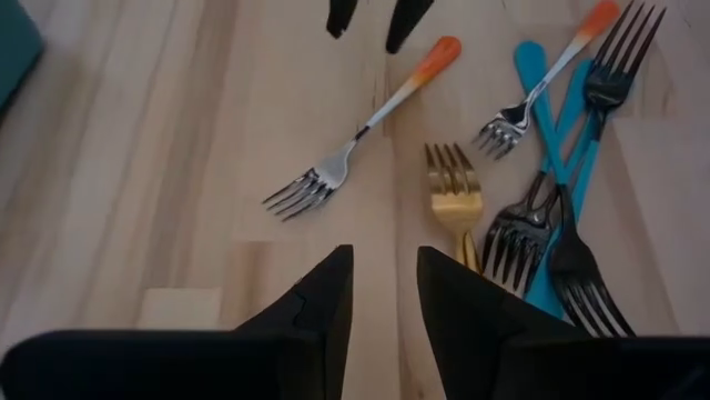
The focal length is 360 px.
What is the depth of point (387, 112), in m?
0.229
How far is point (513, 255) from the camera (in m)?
0.191
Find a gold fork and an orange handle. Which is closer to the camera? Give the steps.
Gold fork: pixel (454, 199), depth ≈ 18.7 cm
Orange handle: pixel (366, 131), depth ≈ 22.3 cm
Depths: 18.7 < 22.3
Closer to the camera: gold fork
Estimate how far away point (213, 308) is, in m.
0.186
